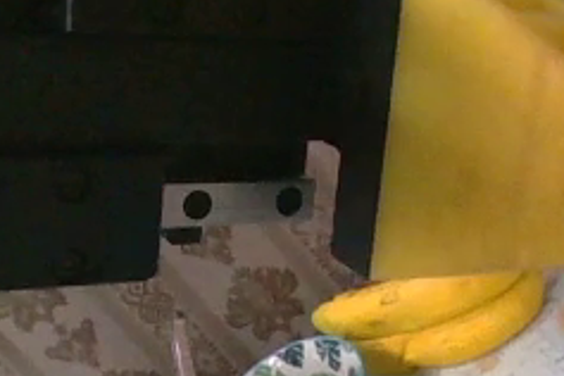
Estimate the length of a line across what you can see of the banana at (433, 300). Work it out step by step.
Real span ~ 13.3 cm
Endpoints: (315, 323), (512, 286)
Apparent span = sqrt((512 - 315)**2 + (323 - 286)**2) = 200 px
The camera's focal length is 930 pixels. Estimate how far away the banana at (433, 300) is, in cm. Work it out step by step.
Distance = focal length * real span / apparent span = 930 * 13.3 / 200 = 61.8 cm
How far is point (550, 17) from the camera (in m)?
0.126
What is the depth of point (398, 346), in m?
0.589
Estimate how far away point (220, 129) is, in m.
0.156
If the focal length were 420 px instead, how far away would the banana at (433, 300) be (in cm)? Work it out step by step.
Distance = focal length * real span / apparent span = 420 * 13.3 / 200 = 27.9 cm
